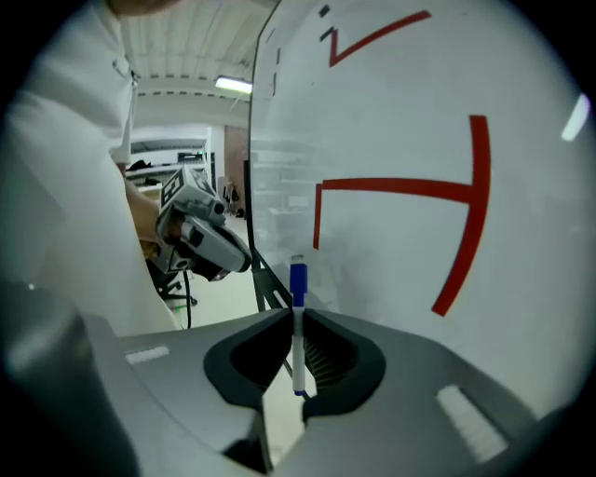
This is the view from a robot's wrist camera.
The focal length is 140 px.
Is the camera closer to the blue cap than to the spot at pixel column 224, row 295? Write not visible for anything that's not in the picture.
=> Yes
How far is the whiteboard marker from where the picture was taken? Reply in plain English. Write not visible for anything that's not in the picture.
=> I'd say 10.9 cm.
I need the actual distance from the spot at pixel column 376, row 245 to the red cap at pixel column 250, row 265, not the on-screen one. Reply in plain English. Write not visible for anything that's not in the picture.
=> not visible
